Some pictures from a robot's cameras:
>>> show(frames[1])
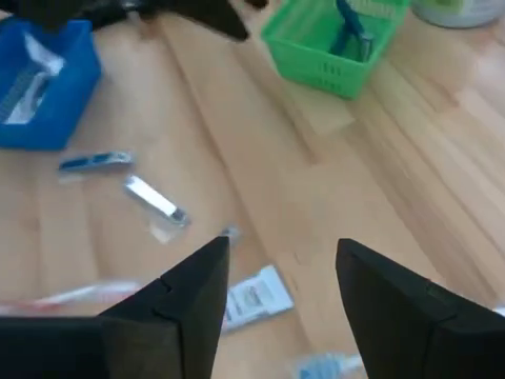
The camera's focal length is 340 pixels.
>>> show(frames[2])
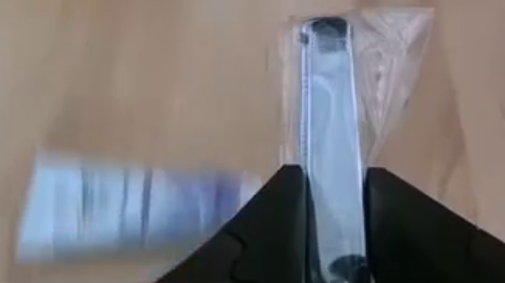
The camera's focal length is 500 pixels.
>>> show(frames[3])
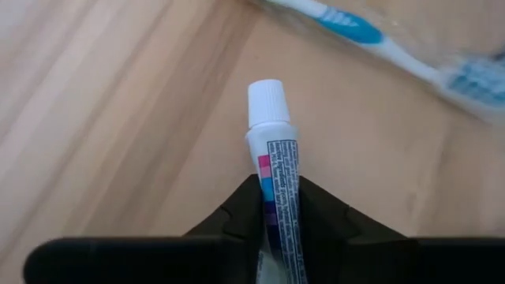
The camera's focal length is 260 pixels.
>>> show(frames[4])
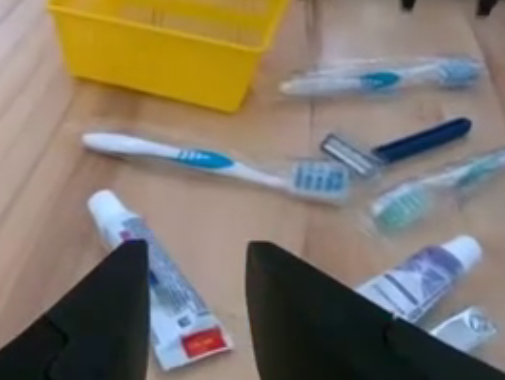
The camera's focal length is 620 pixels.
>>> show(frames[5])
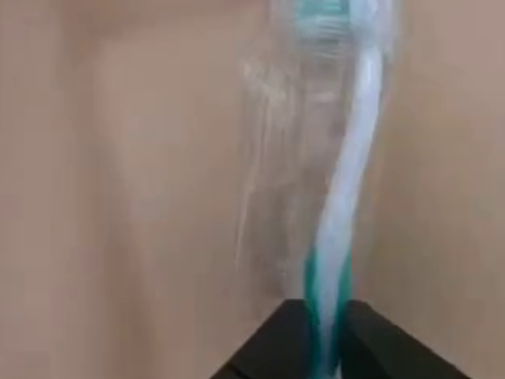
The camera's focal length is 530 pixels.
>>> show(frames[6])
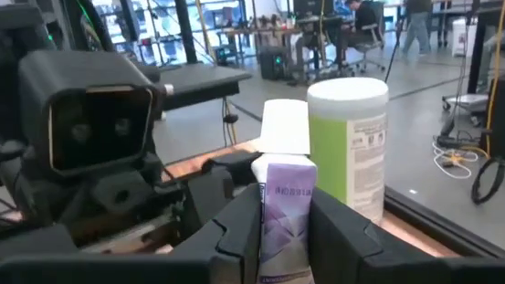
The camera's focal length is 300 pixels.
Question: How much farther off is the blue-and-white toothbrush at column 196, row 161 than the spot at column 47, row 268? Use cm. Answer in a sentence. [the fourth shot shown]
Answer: The blue-and-white toothbrush at column 196, row 161 is 6.6 cm farther back.

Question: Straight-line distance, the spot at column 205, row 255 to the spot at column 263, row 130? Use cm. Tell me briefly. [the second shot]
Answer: Somewhere around 15.8 cm.

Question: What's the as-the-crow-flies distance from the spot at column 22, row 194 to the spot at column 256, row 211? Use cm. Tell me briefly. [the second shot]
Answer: About 14.8 cm apart.

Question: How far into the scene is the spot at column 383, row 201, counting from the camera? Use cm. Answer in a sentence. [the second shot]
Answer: The depth is 8.7 cm.

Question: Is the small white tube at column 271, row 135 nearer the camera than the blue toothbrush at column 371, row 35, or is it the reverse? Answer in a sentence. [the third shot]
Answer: It's the small white tube.

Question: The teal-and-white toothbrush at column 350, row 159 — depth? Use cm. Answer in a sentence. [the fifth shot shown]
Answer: The depth is 10.9 cm.

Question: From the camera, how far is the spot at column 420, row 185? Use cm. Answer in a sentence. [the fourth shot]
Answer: I'd estimate 38.9 cm.

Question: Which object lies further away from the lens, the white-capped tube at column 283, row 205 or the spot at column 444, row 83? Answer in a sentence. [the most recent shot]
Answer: The spot at column 444, row 83 is deeper.

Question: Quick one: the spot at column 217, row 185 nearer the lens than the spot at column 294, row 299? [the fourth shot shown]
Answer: no

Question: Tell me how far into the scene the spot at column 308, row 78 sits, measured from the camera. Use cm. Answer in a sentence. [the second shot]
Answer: I'd say 11.4 cm.

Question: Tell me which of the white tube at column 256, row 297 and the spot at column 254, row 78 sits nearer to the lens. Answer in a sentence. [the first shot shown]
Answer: The white tube at column 256, row 297 sits closer.

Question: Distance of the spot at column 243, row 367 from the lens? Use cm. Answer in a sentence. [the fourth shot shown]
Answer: I'd say 27.1 cm.

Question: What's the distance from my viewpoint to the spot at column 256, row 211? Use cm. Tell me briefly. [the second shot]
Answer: Approximately 8.4 cm.

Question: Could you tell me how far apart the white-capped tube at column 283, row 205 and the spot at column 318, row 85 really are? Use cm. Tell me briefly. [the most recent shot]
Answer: Roughly 35.3 cm in a straight line.

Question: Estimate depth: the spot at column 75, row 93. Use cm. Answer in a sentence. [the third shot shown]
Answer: That's 12.2 cm.

